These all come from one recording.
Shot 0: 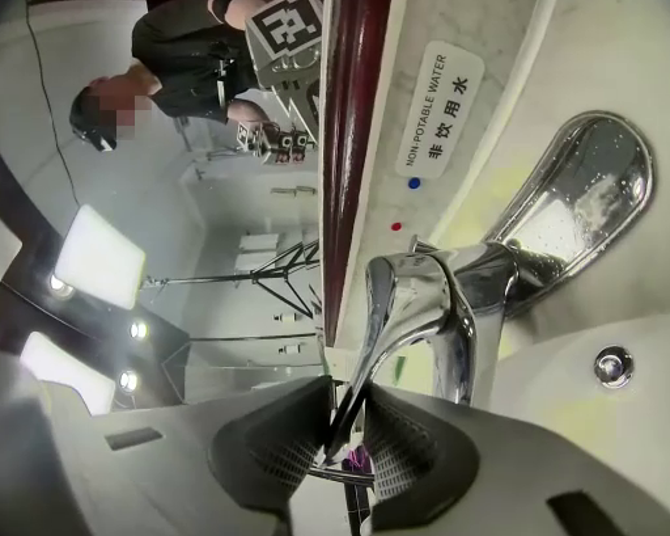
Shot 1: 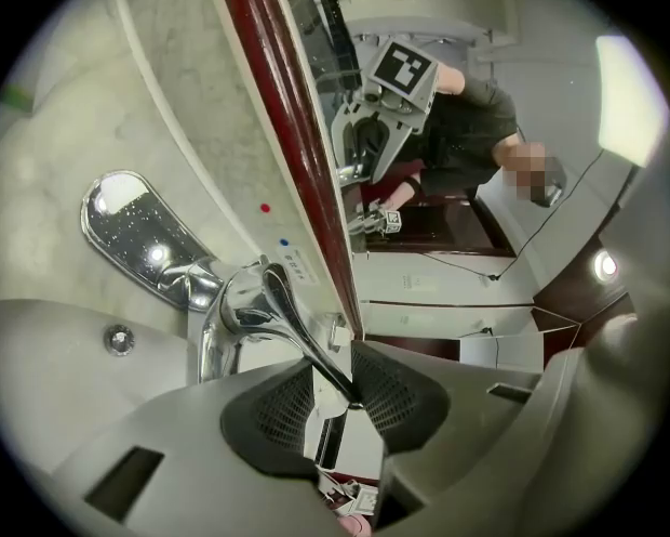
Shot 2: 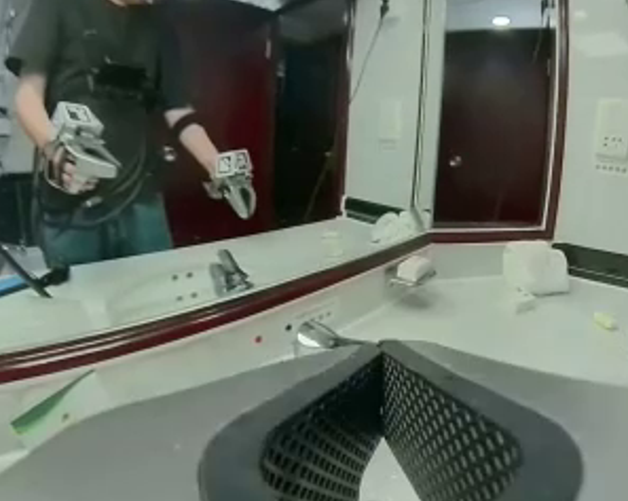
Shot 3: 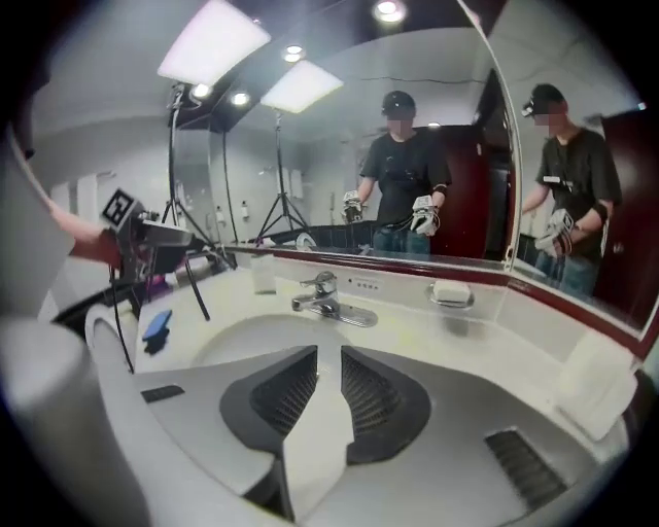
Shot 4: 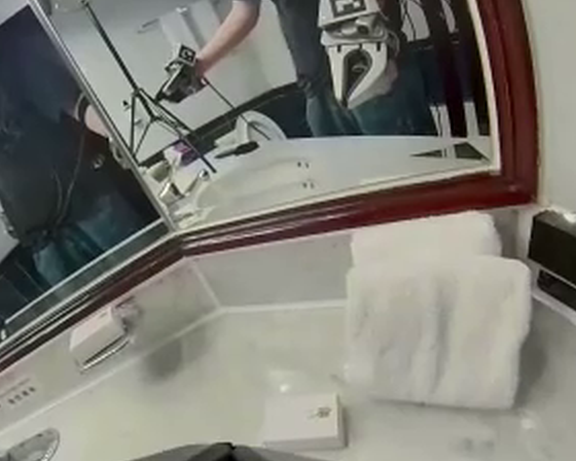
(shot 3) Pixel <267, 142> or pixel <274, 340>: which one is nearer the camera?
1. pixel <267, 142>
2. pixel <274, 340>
2
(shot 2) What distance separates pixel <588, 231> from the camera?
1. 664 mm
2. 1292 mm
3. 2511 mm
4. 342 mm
1
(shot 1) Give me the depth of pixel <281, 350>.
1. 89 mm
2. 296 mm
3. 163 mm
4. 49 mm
2
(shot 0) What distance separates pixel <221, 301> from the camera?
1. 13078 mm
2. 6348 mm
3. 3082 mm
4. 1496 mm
4
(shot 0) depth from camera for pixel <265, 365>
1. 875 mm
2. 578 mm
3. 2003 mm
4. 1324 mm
4
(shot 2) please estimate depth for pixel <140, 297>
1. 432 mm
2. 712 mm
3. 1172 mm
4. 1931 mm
2
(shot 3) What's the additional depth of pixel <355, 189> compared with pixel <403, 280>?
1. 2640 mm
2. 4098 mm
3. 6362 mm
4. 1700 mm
4
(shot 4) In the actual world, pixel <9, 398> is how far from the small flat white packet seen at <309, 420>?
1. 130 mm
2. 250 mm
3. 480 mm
3
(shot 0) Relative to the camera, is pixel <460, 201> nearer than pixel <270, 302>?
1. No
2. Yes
2
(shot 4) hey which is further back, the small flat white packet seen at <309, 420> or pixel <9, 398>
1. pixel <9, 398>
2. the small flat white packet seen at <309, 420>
1
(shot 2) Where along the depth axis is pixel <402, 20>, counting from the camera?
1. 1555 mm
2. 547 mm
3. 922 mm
3
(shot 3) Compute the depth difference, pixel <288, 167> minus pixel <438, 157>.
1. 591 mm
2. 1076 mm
2
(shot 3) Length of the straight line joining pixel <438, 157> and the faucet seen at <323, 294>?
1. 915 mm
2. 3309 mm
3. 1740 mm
1
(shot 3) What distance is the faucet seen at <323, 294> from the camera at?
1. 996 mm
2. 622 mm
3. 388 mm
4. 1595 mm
3
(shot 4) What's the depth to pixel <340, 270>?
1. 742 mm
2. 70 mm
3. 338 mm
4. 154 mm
3
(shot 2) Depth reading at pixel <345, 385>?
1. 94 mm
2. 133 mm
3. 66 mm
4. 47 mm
1
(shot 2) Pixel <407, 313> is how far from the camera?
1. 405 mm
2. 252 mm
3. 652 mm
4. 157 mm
3
